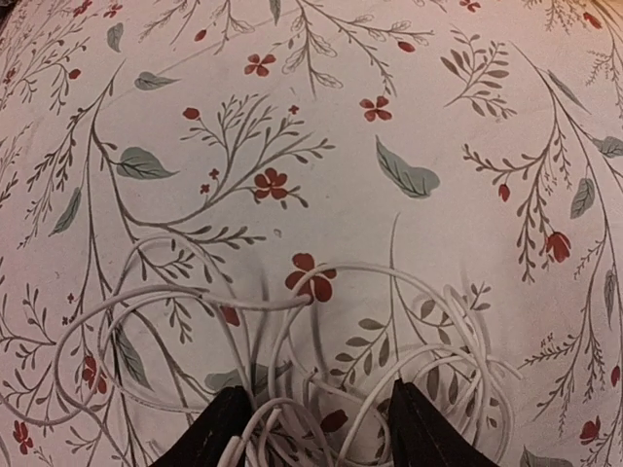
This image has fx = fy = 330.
* **the spot at pixel (424, 169) / the spot at pixel (323, 291) distance (metres):** 0.055
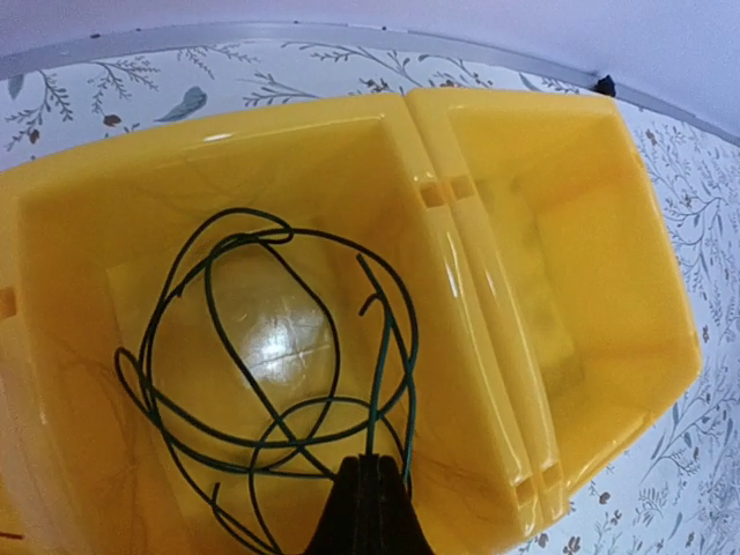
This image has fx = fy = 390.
* **the spot at pixel (75, 286) / the spot at pixel (212, 88) distance (metres):** 0.122
